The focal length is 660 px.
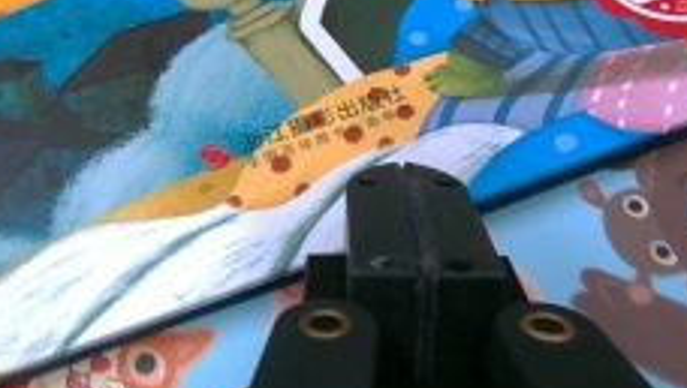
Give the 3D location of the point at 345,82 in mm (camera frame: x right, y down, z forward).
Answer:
(0, -19, 113)

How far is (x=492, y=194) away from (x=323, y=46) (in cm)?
4.0

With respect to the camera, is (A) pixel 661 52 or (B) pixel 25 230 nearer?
(B) pixel 25 230

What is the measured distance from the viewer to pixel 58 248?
0.098m

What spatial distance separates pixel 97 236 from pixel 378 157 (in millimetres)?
45

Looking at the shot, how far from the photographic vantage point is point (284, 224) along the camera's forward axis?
10.0cm

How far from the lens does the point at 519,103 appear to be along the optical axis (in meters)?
0.110

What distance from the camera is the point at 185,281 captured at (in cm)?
9.7

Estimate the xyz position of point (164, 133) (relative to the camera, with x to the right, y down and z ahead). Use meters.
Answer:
(-0.030, -0.010, 0.108)

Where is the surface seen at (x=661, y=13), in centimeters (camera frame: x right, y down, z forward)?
(5.9, -3.4, 12.0)

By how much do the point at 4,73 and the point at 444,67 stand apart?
0.258 feet

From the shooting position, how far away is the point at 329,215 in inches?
3.97

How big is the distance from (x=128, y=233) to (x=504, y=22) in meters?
0.076

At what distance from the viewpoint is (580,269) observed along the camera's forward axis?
0.111 meters

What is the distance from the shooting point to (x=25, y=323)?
0.306 ft

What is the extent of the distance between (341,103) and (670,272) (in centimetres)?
6.2

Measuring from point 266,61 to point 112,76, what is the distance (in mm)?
27

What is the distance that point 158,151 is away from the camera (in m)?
0.106

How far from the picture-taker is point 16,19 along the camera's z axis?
0.124m

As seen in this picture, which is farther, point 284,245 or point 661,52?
point 661,52
